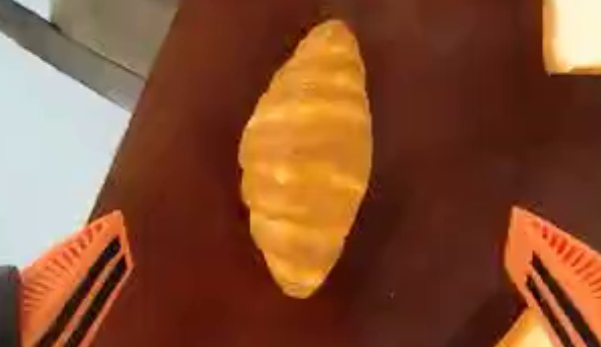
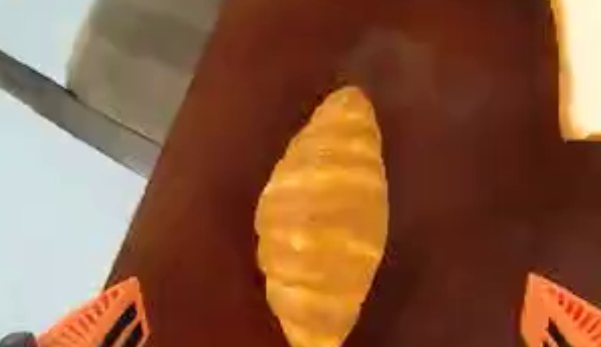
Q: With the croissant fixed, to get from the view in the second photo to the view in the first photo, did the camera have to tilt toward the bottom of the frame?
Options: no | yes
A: yes
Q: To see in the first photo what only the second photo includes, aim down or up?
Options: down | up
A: up
